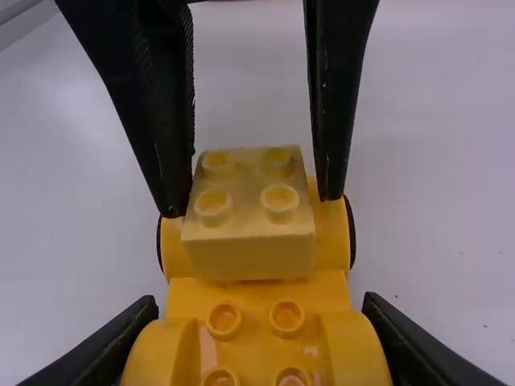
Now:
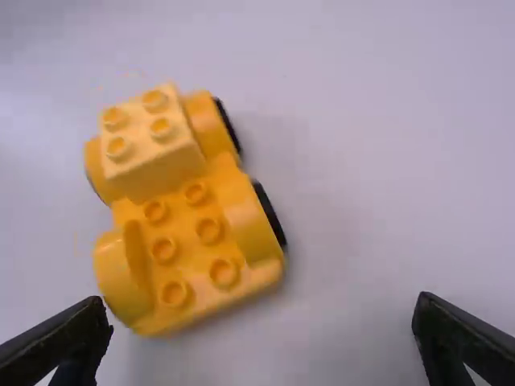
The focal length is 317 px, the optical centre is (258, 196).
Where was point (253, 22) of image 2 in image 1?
[424, 119]
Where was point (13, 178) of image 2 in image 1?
[109, 196]
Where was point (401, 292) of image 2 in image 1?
out of view
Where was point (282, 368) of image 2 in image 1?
out of view
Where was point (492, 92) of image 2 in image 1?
out of view
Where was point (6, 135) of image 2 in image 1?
[117, 146]
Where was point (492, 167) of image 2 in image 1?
out of view
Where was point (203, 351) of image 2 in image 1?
out of view
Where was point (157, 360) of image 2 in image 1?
out of view
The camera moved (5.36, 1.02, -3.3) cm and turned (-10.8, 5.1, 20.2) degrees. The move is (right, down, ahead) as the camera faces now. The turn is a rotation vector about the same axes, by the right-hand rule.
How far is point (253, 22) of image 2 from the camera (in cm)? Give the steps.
Same point in image 1: (424, 119)
Lens distortion: small
Corrected for the turn = (424, 119) rotated by (10.8, -5.1, -20.2) degrees = (354, 6)
Disparity in x = 354 - 253 = 101 px
Pixels from centre = 354 - 258 = 96 px
Depth = (focal length × move right - pixels from centre × move ahead) / disparity = (317 × 5.36 - 96 × (-3.3)) / 101 = (1699.12 - (-316.8)) / 101 = 2015.92 / 101 = 20.0 cm
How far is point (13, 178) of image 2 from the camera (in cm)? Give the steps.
Same point in image 1: (109, 196)
Lens distortion: small
Corrected for the turn = (109, 196) rotated by (10.8, -5.1, -20.2) degrees = (72, 195)
Disparity in x = 72 - 13 = 59 px
Pixels from centre = 72 - 258 = -186 px
Depth = (focal length × move right - pixels from centre × move ahead) / disparity = (317 × 5.36 - (-186) × (-3.3)) / 59 = (1699.12 - 613.8) / 59 = 1085.32 / 59 = 18.4 cm
